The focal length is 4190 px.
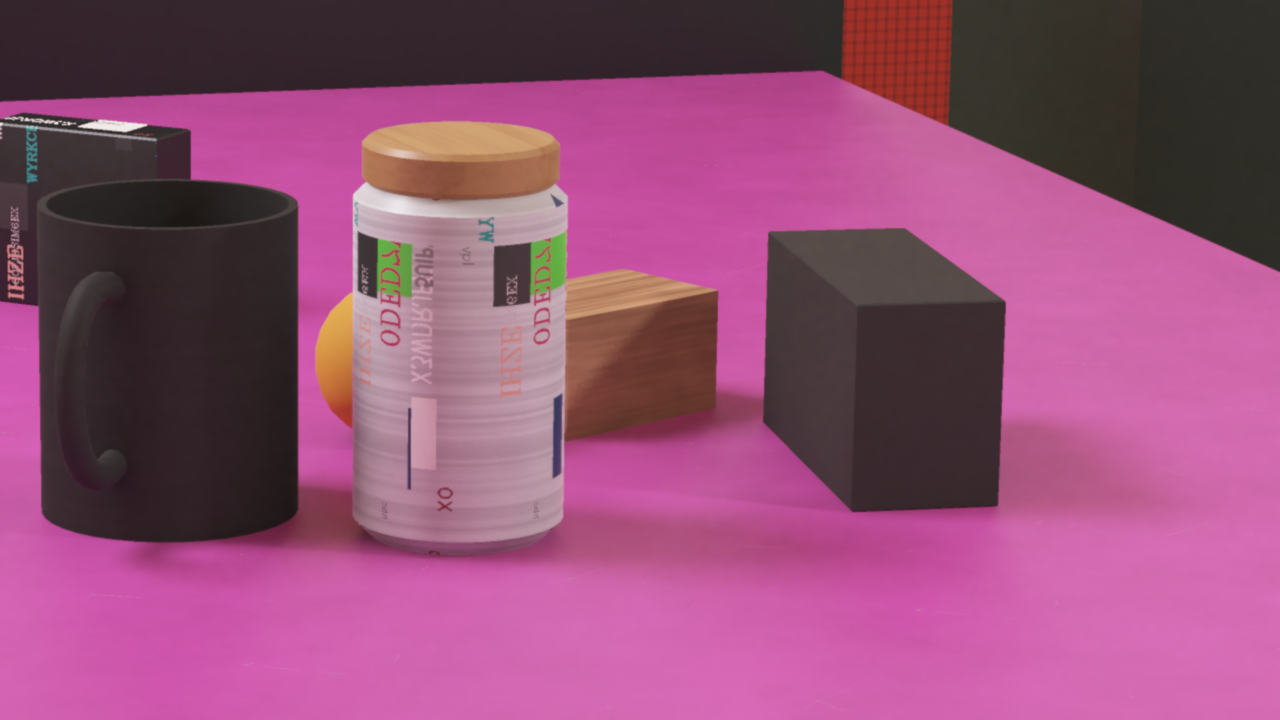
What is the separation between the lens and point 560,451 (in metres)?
1.412

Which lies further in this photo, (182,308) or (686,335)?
(686,335)

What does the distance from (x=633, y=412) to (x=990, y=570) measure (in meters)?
0.221

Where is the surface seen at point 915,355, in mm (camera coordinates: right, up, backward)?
(95, 2, -1451)

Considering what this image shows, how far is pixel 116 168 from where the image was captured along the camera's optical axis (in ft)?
5.658

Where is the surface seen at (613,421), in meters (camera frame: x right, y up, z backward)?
(-0.010, -0.023, -1.565)

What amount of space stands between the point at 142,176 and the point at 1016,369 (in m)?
0.366

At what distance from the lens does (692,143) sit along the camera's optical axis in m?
2.154

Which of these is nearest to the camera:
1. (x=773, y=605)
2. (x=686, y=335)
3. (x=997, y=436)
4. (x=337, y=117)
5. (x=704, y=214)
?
(x=773, y=605)

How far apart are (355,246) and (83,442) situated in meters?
0.111

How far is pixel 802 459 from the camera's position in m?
1.524

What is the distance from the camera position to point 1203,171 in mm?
3762

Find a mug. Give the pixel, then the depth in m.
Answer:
[168,359], 1.392 m

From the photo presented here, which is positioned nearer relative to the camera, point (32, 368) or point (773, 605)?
point (773, 605)

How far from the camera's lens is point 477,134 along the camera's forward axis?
140.3 centimetres

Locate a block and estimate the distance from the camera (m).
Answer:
[884,368], 1.450 m

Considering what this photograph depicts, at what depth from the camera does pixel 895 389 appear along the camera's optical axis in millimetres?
1452

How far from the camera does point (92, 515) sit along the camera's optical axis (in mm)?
1410

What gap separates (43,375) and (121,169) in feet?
1.031
